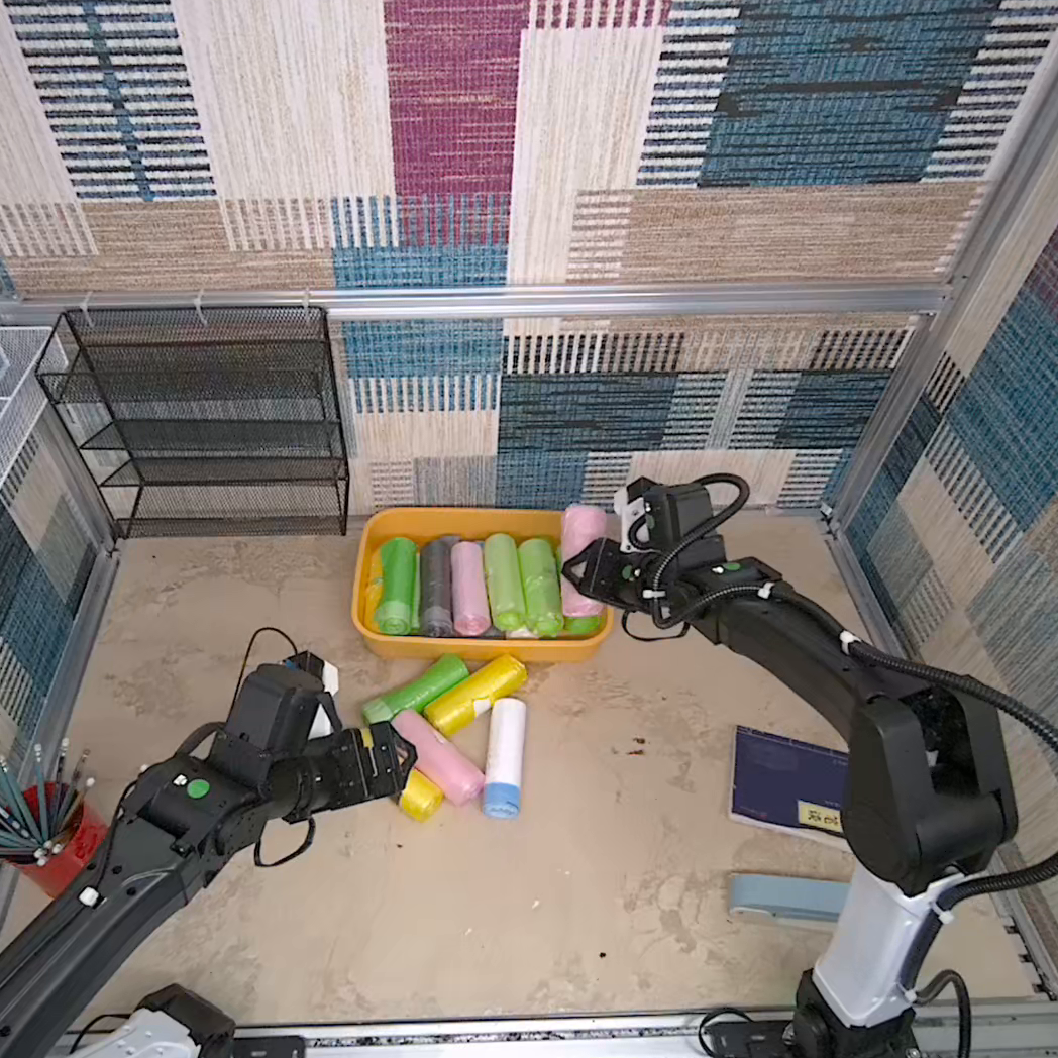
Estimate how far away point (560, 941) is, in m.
0.83
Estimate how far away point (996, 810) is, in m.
0.51
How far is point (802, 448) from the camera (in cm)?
117.9
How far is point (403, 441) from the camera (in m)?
1.16
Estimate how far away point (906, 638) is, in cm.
111.0
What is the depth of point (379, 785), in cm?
69.0
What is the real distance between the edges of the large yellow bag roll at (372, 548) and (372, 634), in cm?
14.5
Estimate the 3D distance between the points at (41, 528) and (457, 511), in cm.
61.7
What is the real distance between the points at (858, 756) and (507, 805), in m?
0.45
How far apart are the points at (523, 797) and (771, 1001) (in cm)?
33.1
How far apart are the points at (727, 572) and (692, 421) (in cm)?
51.2
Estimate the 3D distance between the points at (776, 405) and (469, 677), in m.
0.60
